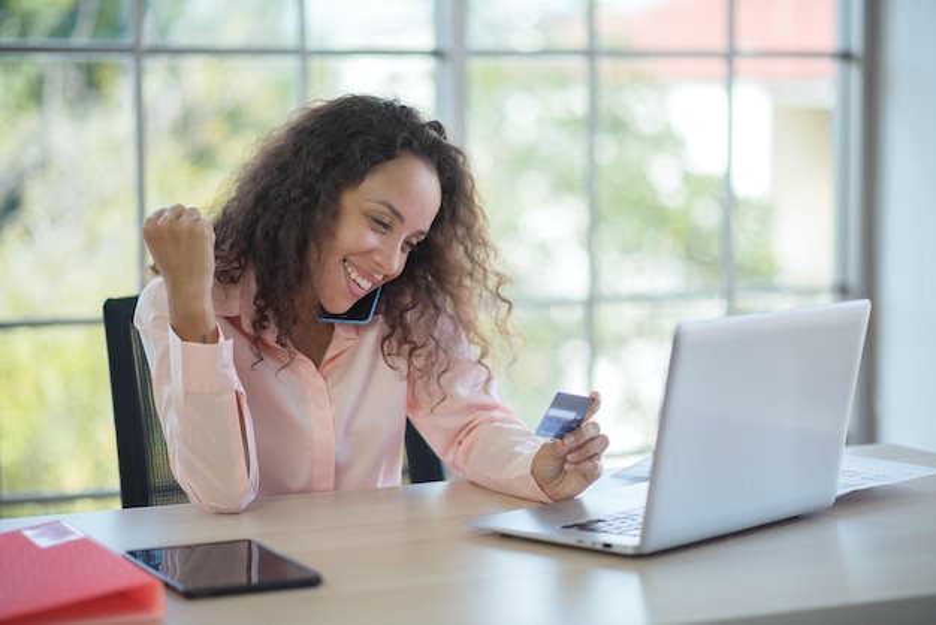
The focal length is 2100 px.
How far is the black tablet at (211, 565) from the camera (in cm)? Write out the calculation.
Endpoints: (124, 553), (321, 581)
Physical size ~ 20.0 cm
Size in the image = sqrt((321 - 124)**2 + (581 - 553)**2) = 199 px
Distance = focal length * physical size / size in the image = 2100 * 20.0 / 199 = 211.1 cm
